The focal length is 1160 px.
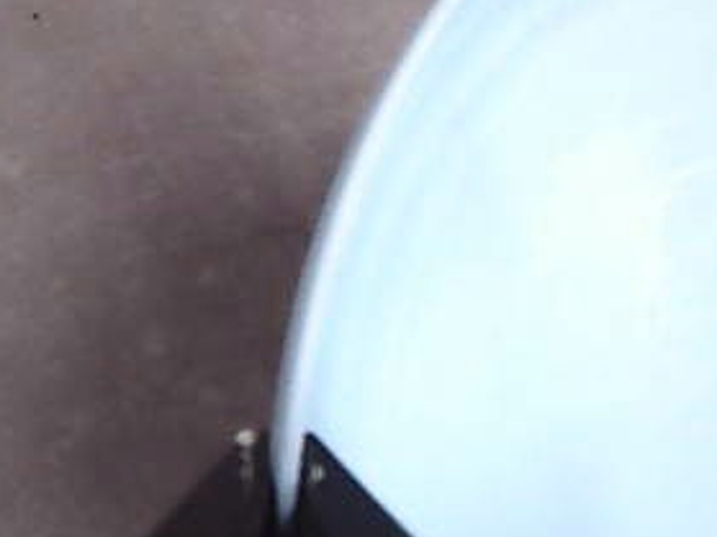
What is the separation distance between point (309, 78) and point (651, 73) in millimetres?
346

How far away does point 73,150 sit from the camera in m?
0.453

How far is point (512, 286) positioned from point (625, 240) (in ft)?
0.070

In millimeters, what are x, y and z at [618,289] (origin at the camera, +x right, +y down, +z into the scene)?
(38, 3, 176)

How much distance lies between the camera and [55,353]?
1.313 feet

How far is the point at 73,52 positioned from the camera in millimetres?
482

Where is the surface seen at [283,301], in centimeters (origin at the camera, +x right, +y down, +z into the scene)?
(-2.8, 1.3, 44.0)

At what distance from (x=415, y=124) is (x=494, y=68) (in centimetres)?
1.6

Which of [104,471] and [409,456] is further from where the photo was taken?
[104,471]

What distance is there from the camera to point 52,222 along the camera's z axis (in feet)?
1.416

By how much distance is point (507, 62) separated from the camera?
6.45 inches

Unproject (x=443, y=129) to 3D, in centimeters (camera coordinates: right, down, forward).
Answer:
(1.1, -1.9, 15.8)

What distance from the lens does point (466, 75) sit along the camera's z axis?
0.522 feet

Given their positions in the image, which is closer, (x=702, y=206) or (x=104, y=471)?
(x=702, y=206)

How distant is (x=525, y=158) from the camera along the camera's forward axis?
167mm

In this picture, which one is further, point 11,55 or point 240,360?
point 11,55

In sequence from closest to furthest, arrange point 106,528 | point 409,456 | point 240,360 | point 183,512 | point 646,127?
point 183,512, point 409,456, point 646,127, point 106,528, point 240,360

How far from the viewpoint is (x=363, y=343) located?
152 mm

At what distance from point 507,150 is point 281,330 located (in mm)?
274

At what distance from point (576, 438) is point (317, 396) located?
46 mm

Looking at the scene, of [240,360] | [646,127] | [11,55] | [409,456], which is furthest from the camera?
[11,55]

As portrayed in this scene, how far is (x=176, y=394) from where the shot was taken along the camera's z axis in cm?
40.4
